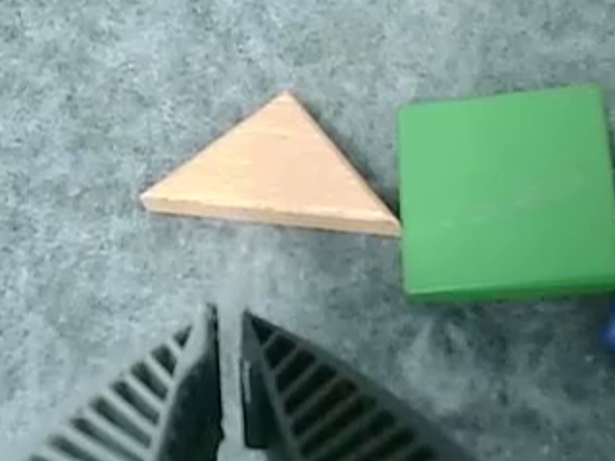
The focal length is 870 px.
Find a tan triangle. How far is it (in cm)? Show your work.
Position in the image: (275, 177)
Edge pixels: (269, 223), (283, 93)
Size in the image = √((283 - 269)² + (223 - 93)²) = 131 px
True size ≈ 2.7 cm
Distance = focal length × true size / size in the image = 870 × 2.7 / 131 = 17.9 cm
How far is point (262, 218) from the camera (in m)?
0.168
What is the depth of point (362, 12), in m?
0.180
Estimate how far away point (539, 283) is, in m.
0.149
